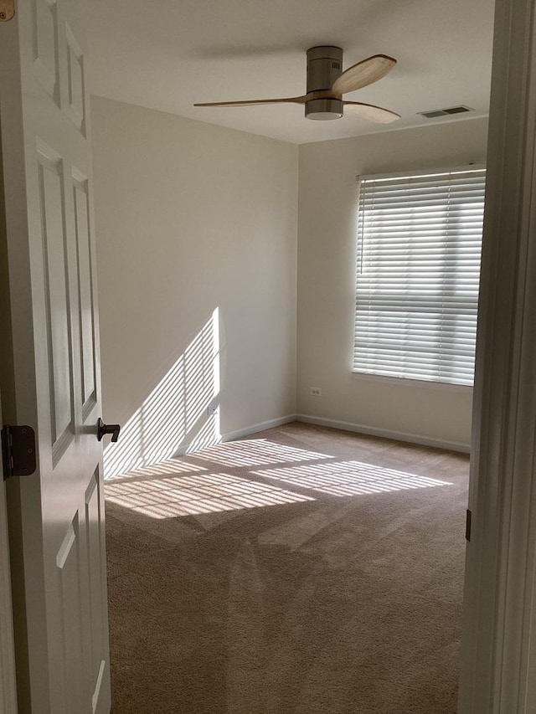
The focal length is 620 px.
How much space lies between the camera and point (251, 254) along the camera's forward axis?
5594 mm

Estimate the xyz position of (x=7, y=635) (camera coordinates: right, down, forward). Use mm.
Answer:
(-473, 506, 1123)

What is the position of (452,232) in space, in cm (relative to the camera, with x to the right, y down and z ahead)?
(151, -102, 507)

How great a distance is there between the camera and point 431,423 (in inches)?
213

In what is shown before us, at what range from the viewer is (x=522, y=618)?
46.2 inches

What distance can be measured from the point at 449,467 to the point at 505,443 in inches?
154

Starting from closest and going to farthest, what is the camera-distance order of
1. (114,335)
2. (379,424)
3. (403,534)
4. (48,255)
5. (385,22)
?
(48,255) < (385,22) < (403,534) < (114,335) < (379,424)

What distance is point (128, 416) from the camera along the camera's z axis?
468cm

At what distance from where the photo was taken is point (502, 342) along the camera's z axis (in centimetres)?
113

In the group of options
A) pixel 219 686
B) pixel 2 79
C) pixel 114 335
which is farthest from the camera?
pixel 114 335

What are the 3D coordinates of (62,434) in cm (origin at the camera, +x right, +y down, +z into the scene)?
(-46, 17, 140)

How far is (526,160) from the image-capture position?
1058 millimetres

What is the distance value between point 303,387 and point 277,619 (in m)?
3.64

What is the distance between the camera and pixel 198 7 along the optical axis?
2.79 metres

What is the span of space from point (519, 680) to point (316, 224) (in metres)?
5.11

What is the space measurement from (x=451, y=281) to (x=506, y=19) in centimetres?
420

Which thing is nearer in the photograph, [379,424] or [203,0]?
[203,0]

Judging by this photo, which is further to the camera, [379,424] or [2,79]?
[379,424]

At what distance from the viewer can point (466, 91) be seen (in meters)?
4.12

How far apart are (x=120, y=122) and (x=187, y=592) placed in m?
3.18

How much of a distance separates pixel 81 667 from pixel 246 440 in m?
4.04

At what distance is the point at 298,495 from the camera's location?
426 centimetres

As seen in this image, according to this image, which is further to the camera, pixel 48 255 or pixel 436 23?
pixel 436 23
